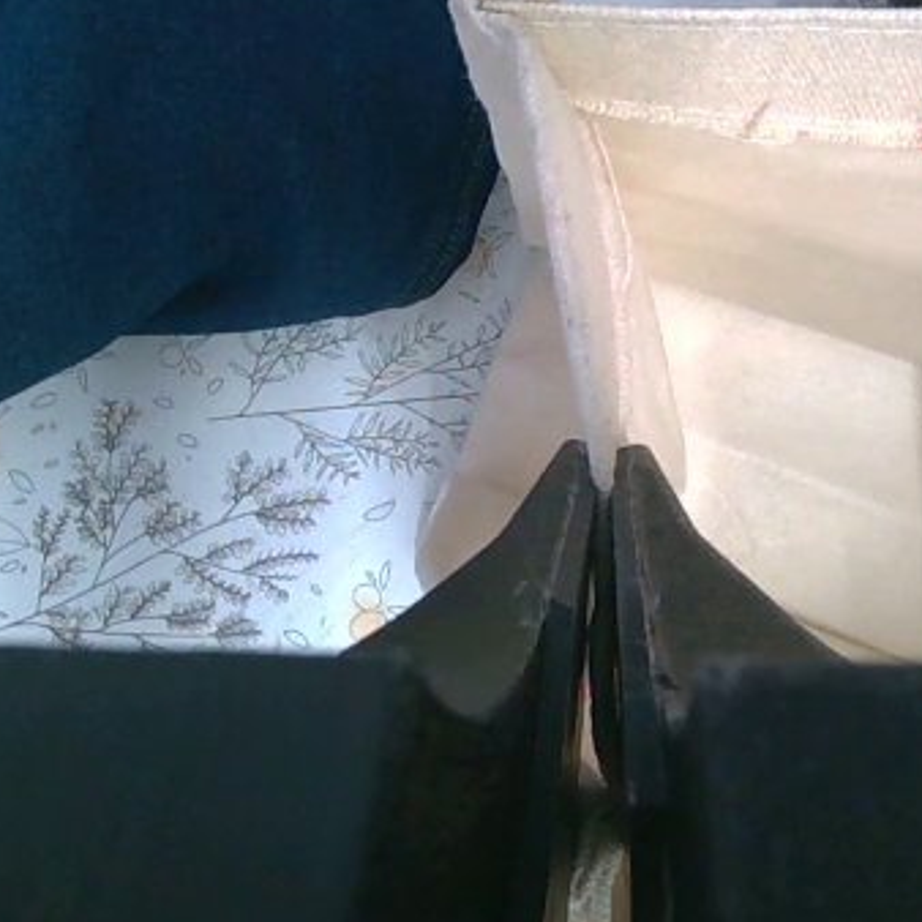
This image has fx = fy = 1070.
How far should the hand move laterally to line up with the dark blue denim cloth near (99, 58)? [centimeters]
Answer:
left by 13.1cm
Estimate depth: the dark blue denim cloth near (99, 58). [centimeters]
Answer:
about 27.5cm
